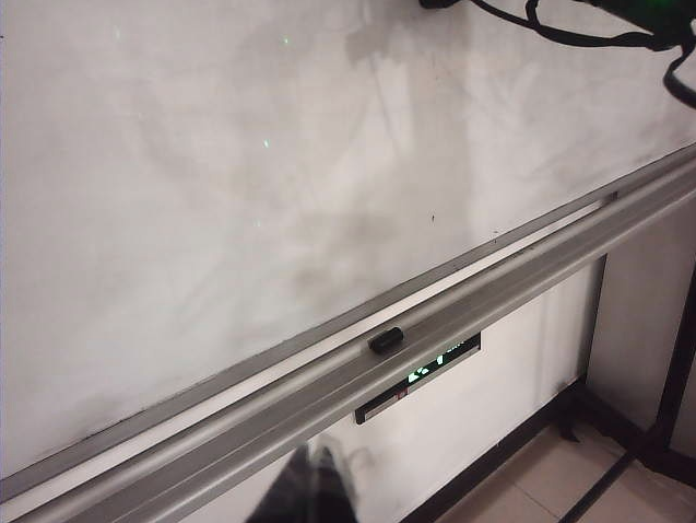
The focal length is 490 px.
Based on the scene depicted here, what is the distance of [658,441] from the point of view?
56.91 inches

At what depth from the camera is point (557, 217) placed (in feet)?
2.078

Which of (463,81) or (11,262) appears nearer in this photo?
(11,262)

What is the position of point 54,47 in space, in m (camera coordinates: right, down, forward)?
(-0.157, -0.114, 0.269)

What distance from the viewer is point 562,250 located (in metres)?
0.633

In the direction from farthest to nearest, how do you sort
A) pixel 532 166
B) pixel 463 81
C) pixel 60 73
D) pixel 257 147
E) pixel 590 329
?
pixel 590 329 > pixel 532 166 > pixel 463 81 > pixel 257 147 > pixel 60 73

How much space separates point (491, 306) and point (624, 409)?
1338 mm

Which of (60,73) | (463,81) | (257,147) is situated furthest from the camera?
(463,81)

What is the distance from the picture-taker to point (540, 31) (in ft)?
1.568

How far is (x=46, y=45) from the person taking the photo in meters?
0.266

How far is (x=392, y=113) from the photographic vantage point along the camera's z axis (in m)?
0.416

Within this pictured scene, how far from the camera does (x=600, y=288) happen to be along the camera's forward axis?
1529 millimetres

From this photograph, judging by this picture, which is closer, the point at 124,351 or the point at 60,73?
the point at 60,73

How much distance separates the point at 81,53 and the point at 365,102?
0.655ft

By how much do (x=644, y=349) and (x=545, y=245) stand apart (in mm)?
1054

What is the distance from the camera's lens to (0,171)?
27.7cm

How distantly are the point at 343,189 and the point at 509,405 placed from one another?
1.266 meters

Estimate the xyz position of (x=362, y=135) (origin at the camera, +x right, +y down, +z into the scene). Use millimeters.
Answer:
(12, -104, 407)

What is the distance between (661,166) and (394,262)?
0.510m

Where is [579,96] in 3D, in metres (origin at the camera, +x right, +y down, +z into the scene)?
(0.260, -0.185, 0.555)

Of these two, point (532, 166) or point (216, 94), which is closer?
point (216, 94)

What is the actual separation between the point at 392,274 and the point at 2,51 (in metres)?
0.351

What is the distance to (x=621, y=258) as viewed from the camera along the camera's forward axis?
1.407m
